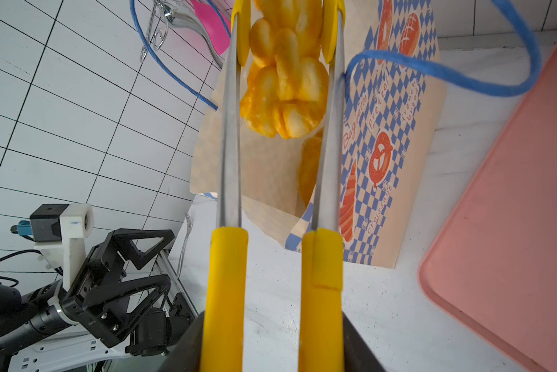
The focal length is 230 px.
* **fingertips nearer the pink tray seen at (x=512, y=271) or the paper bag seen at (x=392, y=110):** The paper bag.
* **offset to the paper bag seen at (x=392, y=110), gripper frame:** Right 5.0 inches, then up 2.1 inches, then forward 7.5 inches.
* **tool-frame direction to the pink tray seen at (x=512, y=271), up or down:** Down.
